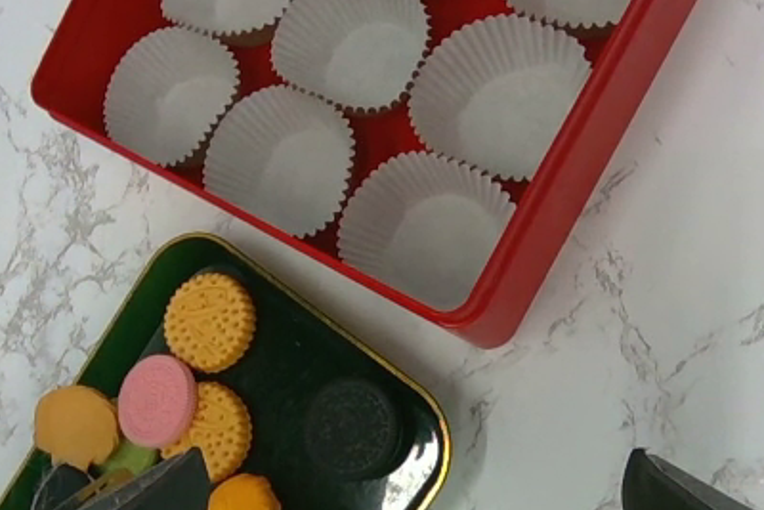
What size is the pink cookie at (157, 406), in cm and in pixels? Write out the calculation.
Physical size ≈ 4.3 cm
Opposite edges: (157, 356), (157, 447)
Size in the image = 447 - 356 = 91 px
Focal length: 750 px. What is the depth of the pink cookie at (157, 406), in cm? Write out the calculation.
Distance from the camera = focal length · physical size / size in the image = 750 · 4.3 / 91 = 35.4 cm
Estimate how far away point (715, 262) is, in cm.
29.8
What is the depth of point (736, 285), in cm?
29.4
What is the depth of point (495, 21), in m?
0.31
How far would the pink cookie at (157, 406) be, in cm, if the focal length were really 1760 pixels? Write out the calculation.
Distance from the camera = focal length · physical size / size in the image = 1760 · 4.3 / 91 = 83.2 cm
